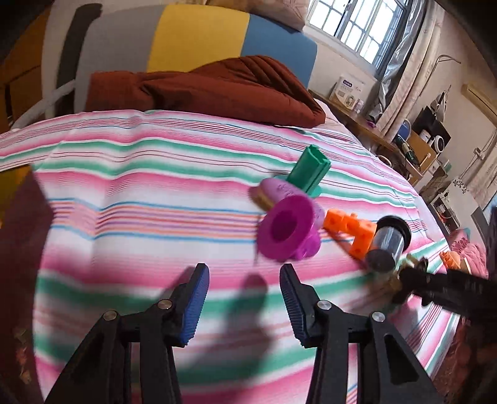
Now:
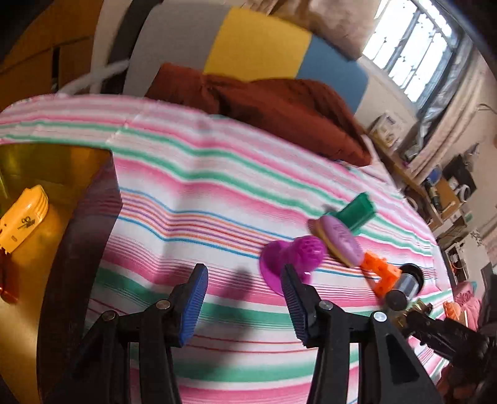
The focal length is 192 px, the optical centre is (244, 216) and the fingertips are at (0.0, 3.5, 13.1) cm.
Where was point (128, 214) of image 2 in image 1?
[59, 222]
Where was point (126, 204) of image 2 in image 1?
[59, 212]
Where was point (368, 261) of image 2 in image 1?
[334, 221]
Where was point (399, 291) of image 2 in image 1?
[382, 250]
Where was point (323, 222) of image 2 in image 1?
[264, 186]
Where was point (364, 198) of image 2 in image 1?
[311, 151]
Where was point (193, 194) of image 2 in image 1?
[119, 188]
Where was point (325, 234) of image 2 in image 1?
[268, 199]
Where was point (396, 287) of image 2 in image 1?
[377, 246]
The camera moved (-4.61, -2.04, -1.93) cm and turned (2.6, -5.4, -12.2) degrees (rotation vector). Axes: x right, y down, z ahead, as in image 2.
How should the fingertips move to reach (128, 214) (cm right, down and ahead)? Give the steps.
Match in image 1: (59, 222)
Lens distortion: too large to triangulate
Estimated depth ~ 14.0 cm
Right of the camera ~ -9.8 cm
Down from the camera ~ -0.2 cm
Offset = (right, down, depth) - fingertips = (-9.8, -0.2, 14.0) - (0.0, 3.5, 13.1) = (-9.8, -3.7, 0.9) cm
Would the fingertips close on that exact spot? no
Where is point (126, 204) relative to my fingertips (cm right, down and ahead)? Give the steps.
Match in image 1: (59, 212)
Lens distortion: too large to triangulate
Estimated depth ~ 14.5 cm
Right of the camera ~ -10.3 cm
Down from the camera ~ -1.1 cm
Offset = (right, down, depth) - fingertips = (-10.3, -1.1, 14.5) - (0.0, 3.5, 13.1) = (-10.3, -4.6, 1.4) cm
Would the fingertips close on that exact spot? no
